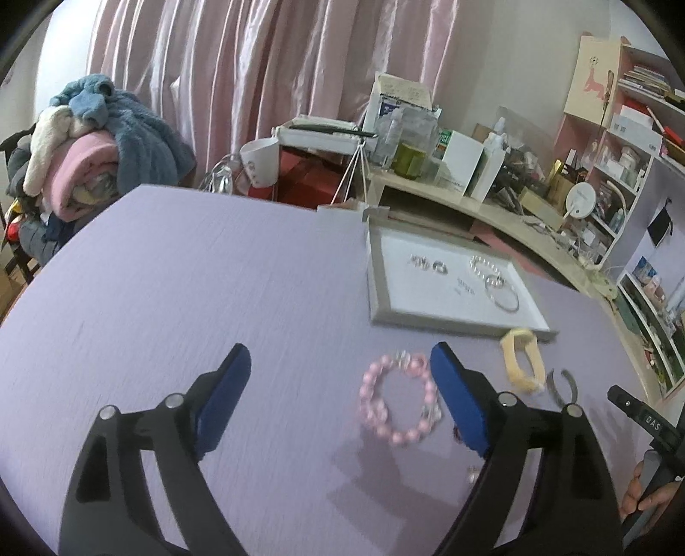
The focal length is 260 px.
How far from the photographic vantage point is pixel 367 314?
0.915ft

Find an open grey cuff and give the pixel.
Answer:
(560, 385)

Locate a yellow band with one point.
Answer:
(519,357)

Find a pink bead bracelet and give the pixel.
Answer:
(395, 400)

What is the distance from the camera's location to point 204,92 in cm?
72.1

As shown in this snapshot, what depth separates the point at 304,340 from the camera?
23.9cm

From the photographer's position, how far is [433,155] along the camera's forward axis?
710mm

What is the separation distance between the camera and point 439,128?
2.247ft

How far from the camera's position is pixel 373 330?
0.26m

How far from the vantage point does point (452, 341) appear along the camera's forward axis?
274 mm

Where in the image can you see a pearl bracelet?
(483, 266)

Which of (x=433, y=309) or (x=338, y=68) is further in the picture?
(x=338, y=68)

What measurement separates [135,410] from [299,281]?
219 millimetres

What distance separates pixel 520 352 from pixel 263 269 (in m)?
0.34

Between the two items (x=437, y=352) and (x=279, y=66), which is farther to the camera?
(x=279, y=66)

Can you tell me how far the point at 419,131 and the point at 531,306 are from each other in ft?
1.88

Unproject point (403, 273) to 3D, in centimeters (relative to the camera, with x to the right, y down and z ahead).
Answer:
(8.4, -0.9, 34.7)

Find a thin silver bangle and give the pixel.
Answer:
[502, 295]

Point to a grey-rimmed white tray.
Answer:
[376, 282]

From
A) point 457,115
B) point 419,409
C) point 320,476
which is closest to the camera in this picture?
point 320,476

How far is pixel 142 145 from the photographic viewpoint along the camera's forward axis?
57.8 cm

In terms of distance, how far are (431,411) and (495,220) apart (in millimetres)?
690

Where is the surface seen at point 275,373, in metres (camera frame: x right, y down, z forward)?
(-0.056, 0.079, 0.207)
